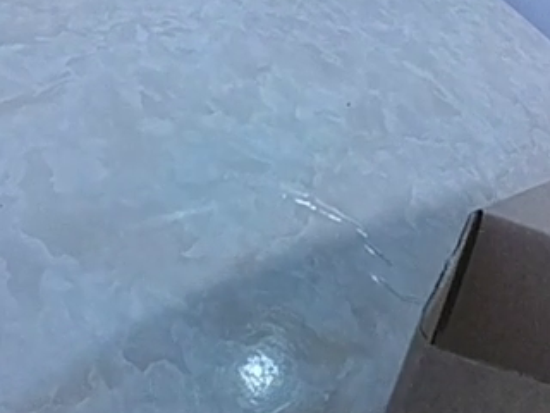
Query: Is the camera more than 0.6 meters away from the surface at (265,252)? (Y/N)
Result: N
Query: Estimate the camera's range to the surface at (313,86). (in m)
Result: 0.365 meters
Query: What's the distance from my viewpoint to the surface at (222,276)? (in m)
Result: 0.245 meters
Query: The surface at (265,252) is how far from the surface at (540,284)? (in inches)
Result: 5.5 inches
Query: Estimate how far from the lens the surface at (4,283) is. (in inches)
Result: 8.1 inches
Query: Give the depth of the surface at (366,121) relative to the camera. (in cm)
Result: 36.2 centimeters
